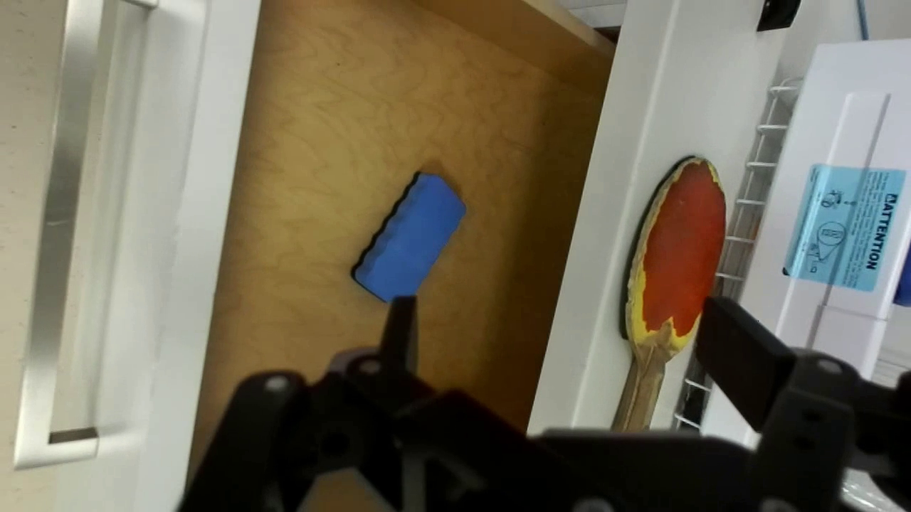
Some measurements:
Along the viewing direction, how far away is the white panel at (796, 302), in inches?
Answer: Maybe 17.0 in.
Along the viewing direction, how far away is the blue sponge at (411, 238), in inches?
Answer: Maybe 16.4 in.
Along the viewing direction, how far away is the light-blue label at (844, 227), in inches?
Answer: Maybe 16.4 in.
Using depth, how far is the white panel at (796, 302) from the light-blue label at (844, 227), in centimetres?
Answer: 6.9 cm or so.
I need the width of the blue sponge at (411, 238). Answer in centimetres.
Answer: I'd estimate 5.4 cm.
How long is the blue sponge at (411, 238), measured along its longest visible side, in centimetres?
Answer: Around 11.0 cm, longest side.
